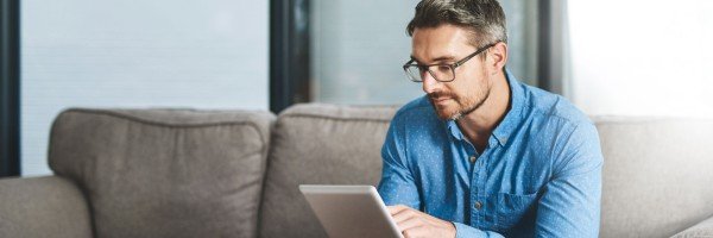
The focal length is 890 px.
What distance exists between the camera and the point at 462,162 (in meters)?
1.85

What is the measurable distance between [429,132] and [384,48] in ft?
3.91

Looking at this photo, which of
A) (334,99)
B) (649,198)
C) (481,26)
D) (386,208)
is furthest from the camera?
(334,99)

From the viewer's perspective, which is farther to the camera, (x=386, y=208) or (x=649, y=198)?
(x=649, y=198)

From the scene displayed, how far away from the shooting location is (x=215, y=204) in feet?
8.09

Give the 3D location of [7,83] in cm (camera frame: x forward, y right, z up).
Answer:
(332, -130, 13)

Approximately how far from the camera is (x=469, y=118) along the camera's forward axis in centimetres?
181

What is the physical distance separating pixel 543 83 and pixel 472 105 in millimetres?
1238

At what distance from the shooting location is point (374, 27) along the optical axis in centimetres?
308

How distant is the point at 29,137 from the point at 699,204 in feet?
7.96

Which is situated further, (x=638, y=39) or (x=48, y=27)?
(x=48, y=27)

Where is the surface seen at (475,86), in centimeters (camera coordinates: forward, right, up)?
(173, 23, 6)

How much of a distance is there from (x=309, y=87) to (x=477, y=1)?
57.7 inches

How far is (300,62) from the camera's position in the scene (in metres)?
3.14

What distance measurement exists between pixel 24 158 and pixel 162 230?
46.3 inches

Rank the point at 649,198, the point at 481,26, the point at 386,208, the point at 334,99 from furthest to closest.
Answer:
the point at 334,99, the point at 649,198, the point at 481,26, the point at 386,208

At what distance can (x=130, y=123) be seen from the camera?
2.62m

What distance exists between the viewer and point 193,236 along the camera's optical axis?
2.46 meters

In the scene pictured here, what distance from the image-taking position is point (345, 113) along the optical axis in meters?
2.53

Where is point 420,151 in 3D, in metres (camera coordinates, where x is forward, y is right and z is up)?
(1.91, 0.14, -0.07)

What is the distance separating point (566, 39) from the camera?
2883mm

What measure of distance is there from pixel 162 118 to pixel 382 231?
4.22 ft

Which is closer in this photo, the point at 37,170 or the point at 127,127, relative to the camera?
the point at 127,127
